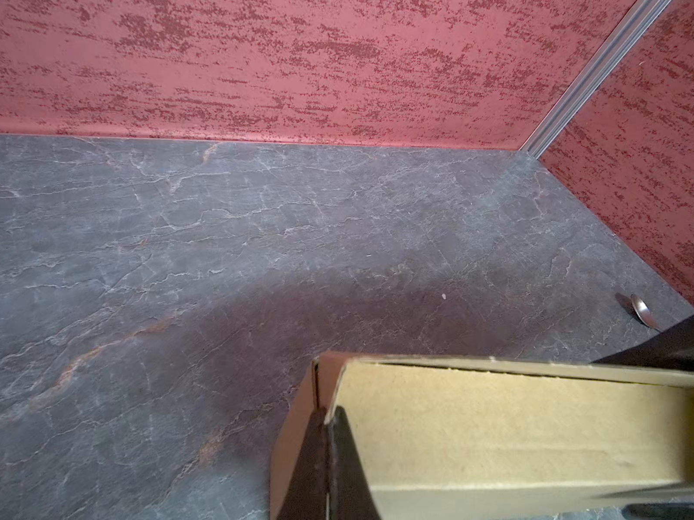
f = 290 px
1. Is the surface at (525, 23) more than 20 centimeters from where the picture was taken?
Yes.
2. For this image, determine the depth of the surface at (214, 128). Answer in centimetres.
41.3 centimeters.
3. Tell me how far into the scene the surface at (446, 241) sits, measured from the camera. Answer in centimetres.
41.7 centimeters.
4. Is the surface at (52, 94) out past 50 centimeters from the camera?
No.
